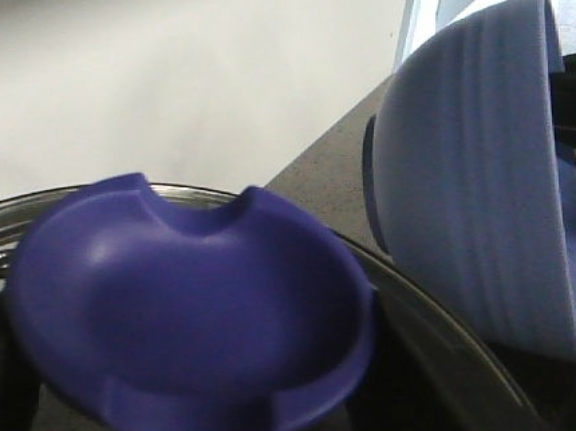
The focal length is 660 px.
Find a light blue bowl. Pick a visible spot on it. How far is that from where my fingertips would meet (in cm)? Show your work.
Where the fingertips would meet: at (198, 332), depth ~ 11.6 cm
Light blue bowl: at (472, 184), depth ~ 22.7 cm
Ahead = object depth - fingertip depth = 22.7 - 11.6 = 11.1 cm
Right of the fingertips ~ 9.3 cm
Down from the fingertips ~ -2.0 cm
Total distance = sqrt(ahead**2 + right**2 + down**2) = sqrt(11.1**2 + 9.3**2 + (-2.0)**2) = 14.6 cm
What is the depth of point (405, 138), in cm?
24.8
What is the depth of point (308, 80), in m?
0.67
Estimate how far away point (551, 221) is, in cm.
21.2
